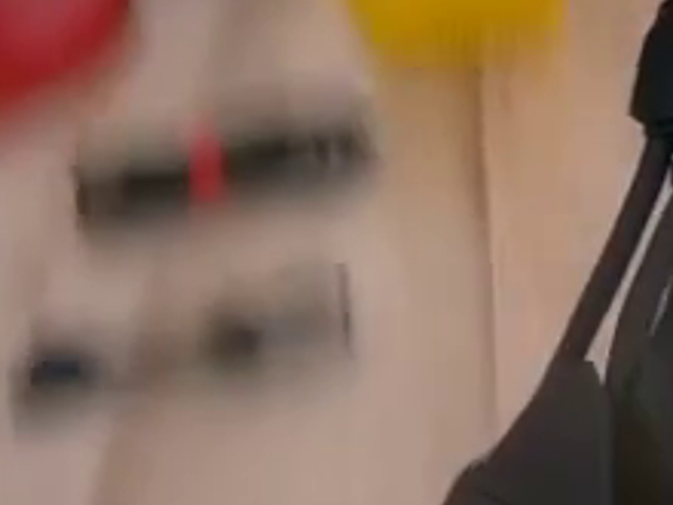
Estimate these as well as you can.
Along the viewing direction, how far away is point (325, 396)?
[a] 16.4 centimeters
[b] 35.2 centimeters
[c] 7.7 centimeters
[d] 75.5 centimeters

b

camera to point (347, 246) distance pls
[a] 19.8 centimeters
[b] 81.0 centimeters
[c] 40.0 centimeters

c

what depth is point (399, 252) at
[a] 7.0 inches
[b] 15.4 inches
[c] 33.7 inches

b

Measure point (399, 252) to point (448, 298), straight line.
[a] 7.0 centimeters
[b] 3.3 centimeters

b

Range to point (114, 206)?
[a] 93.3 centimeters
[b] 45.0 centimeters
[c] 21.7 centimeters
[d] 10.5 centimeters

b

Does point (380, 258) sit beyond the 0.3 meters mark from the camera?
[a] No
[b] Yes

b

